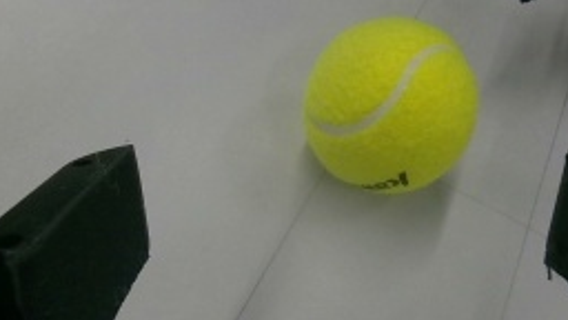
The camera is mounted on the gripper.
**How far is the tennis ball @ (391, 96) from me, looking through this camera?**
15.7 centimeters

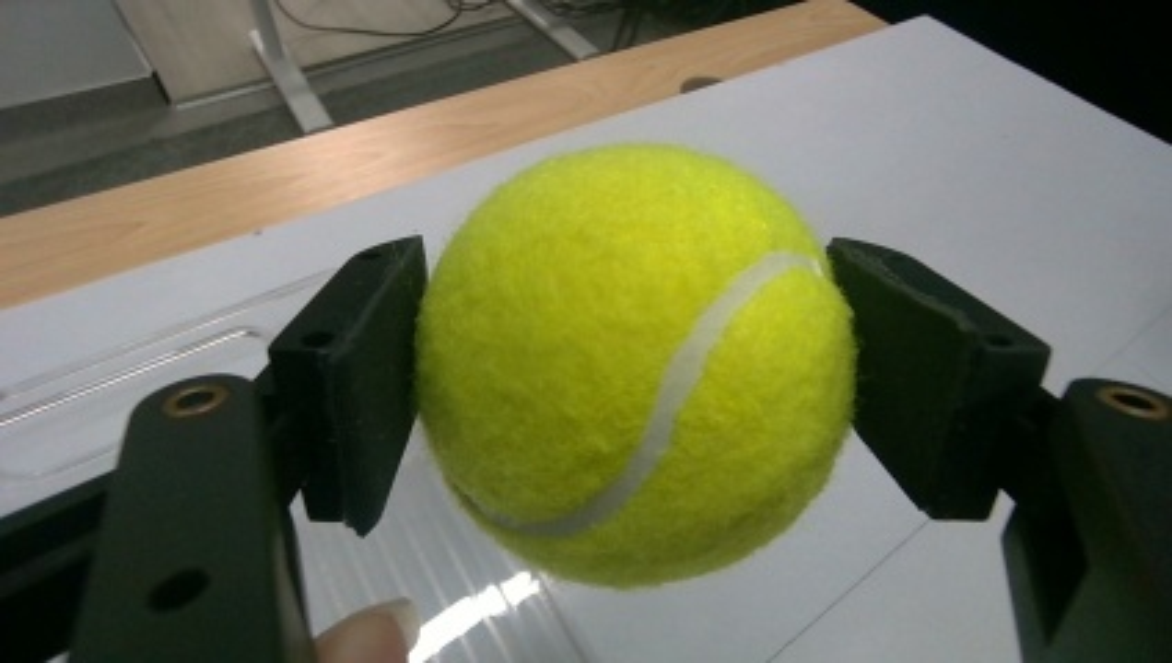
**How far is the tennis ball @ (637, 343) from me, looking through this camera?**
7.6 centimeters

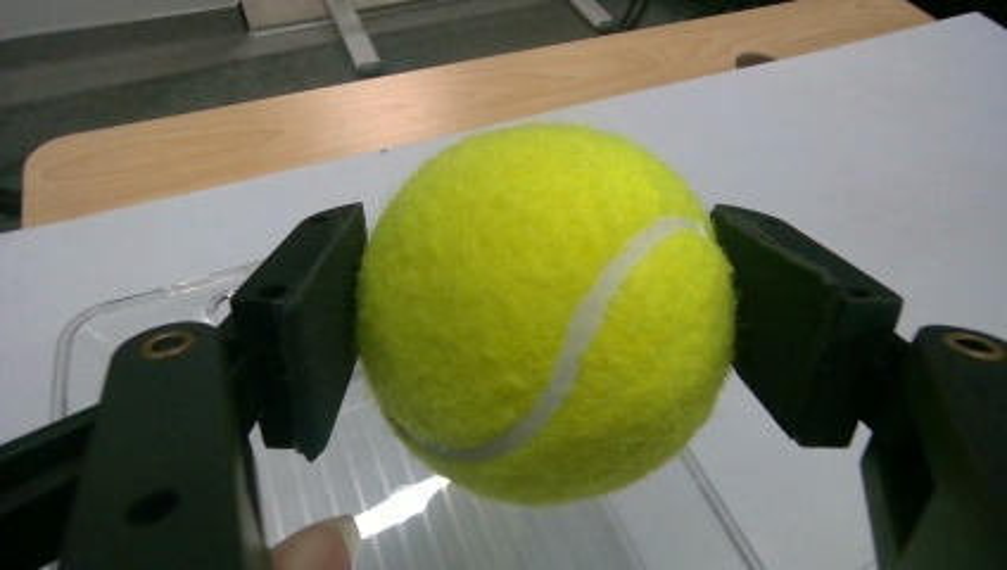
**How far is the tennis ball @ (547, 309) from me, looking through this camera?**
7.6 centimeters

